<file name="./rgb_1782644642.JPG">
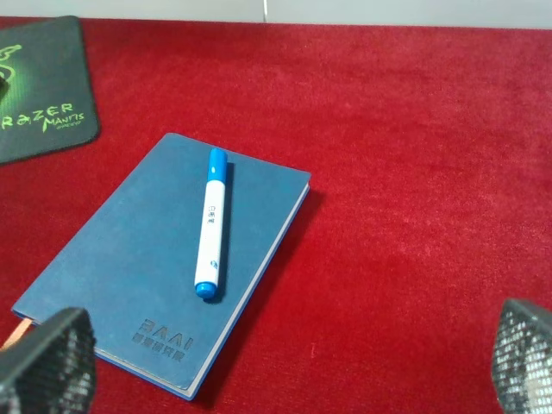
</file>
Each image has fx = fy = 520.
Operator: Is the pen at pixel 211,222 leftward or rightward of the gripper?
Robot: Left.
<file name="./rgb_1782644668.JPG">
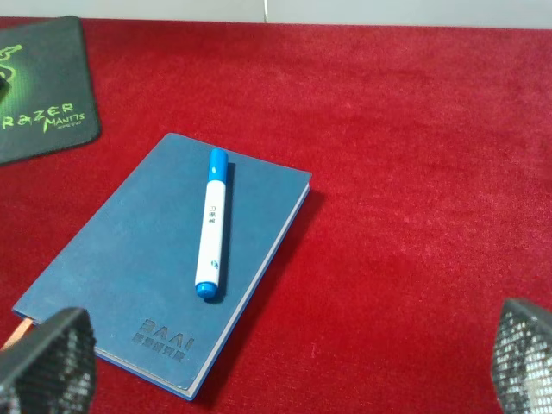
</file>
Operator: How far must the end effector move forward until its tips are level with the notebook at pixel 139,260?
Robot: 26.6 cm.
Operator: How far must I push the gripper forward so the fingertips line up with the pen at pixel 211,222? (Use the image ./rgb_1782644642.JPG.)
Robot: 27.6 cm.
